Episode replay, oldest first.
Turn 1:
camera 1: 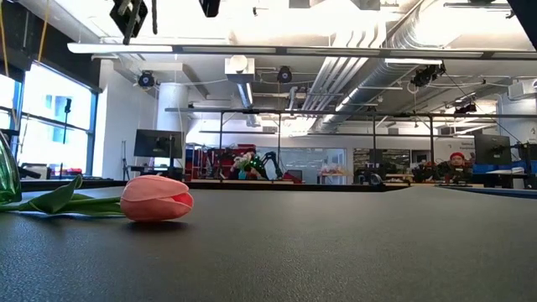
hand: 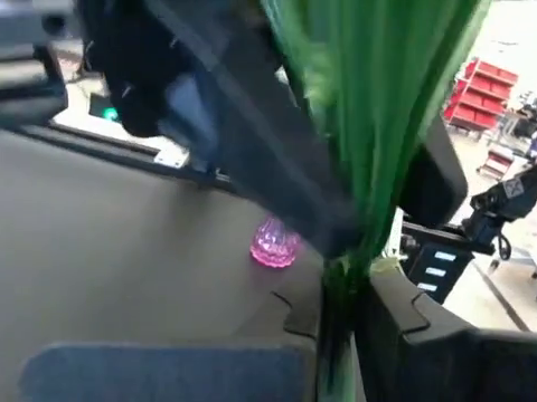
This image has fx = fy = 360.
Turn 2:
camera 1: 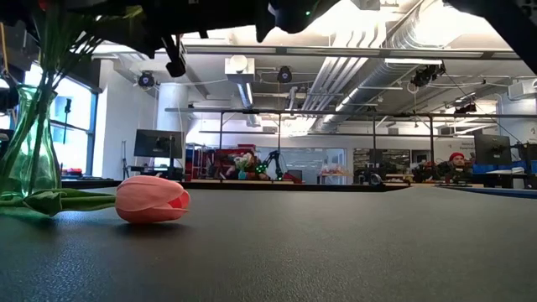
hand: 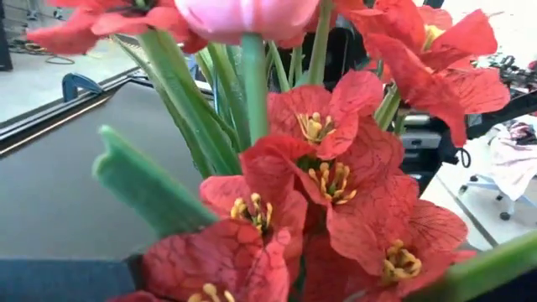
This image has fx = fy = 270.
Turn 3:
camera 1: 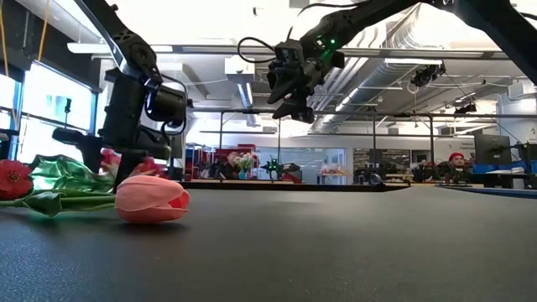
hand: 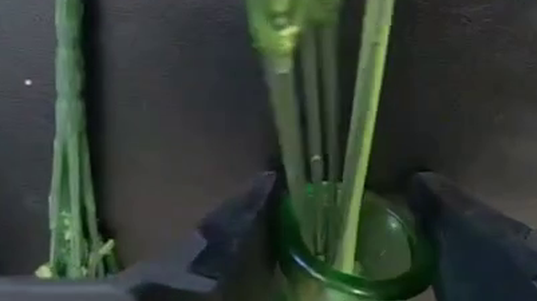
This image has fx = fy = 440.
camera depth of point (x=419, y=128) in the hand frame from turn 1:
6.5 cm
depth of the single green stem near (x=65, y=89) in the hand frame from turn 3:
11.1 cm
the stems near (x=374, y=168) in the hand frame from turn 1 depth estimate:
6.9 cm
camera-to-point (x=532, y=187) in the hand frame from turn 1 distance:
62.8 cm
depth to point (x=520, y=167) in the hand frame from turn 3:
9.5 cm
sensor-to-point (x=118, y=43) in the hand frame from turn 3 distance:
10.3 cm
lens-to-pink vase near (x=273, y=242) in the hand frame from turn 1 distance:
52.5 cm
